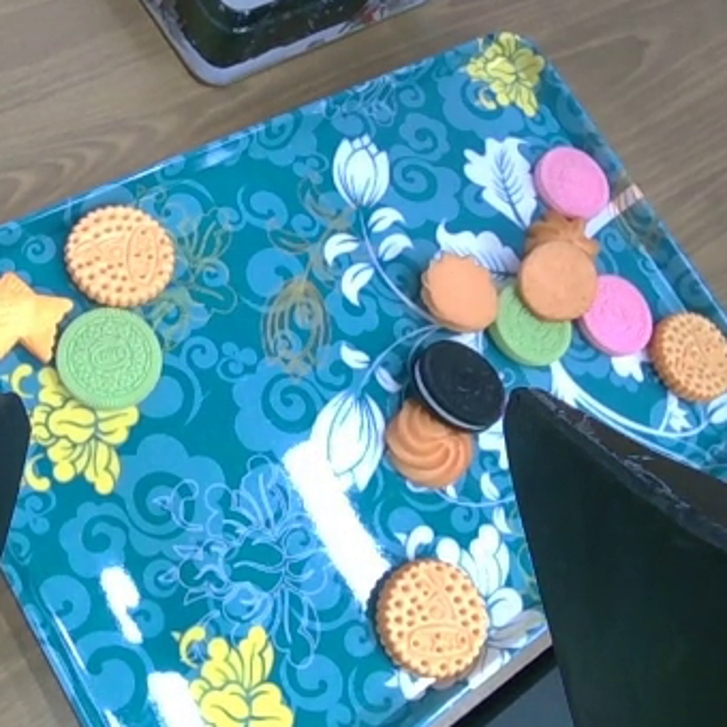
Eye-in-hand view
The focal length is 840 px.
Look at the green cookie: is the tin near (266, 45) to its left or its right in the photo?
right
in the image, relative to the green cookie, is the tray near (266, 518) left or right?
right
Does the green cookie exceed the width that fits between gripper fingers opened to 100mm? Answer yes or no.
no
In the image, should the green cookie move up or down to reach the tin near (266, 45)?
up
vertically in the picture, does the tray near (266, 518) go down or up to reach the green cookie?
up
